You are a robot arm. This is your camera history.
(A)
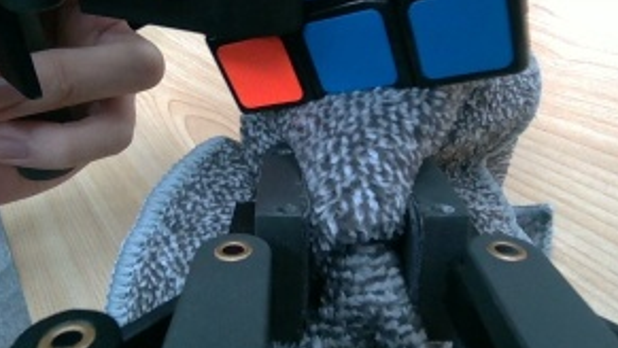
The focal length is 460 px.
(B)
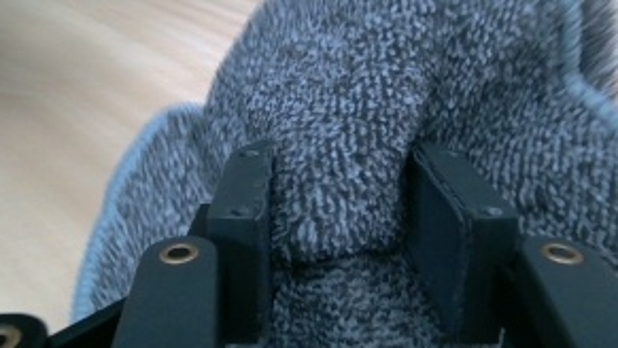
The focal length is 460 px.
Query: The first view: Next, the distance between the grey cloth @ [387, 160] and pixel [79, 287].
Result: 20.5 cm
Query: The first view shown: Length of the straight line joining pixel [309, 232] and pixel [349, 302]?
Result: 1.3 cm
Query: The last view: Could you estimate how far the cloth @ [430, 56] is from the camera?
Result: 9.9 cm
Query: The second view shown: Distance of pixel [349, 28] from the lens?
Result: 11.5 cm
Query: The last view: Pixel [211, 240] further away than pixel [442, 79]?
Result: no
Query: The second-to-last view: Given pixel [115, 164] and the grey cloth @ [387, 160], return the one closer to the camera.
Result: the grey cloth @ [387, 160]
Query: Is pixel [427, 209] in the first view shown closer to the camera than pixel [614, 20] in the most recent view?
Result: yes
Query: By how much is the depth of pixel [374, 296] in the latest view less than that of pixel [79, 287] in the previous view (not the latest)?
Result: 13.7 cm
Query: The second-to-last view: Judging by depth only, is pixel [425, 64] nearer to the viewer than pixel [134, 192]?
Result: yes
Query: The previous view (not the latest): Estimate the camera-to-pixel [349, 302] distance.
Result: 7.6 cm
